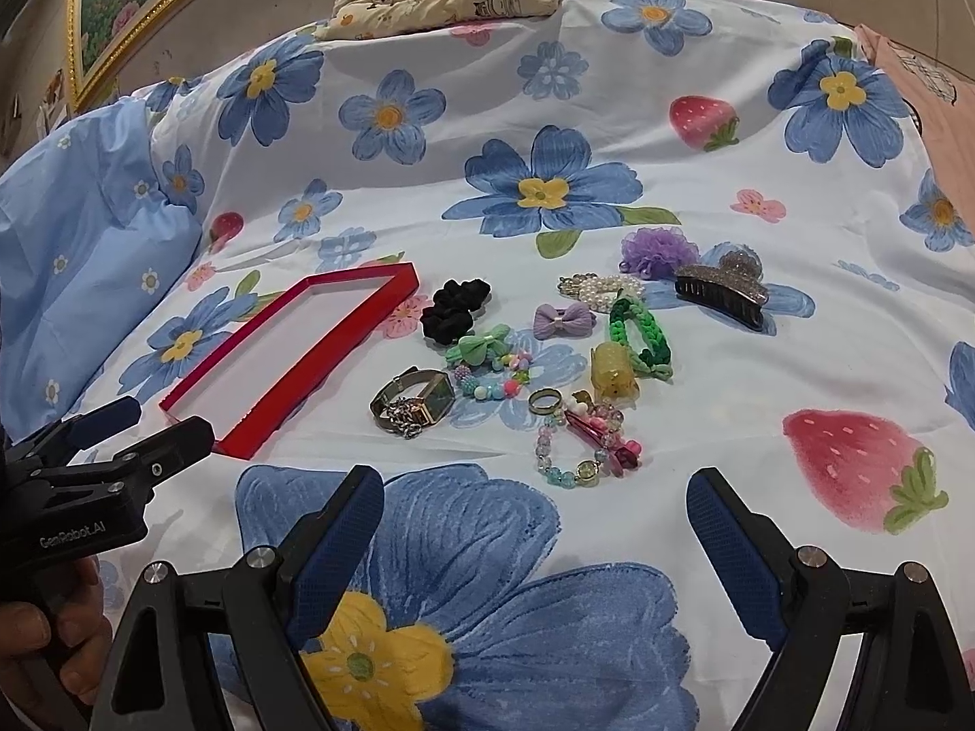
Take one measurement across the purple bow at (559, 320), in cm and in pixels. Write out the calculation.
Real size ≈ 5.4 cm
Opposite edges: (532, 322), (597, 319)
Size in pixels = √((597 − 532)² + (322 − 319)²) = 65 px
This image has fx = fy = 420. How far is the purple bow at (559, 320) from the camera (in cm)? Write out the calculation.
Depth = focal length × real size ÷ size in pixels = 420 × 5.4 ÷ 65 = 34.9 cm
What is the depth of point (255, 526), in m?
0.200
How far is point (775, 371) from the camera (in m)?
0.264
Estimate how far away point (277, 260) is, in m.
0.608
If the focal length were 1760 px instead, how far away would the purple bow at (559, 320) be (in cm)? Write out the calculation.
Depth = focal length × real size ÷ size in pixels = 1760 × 5.4 ÷ 65 = 146.2 cm
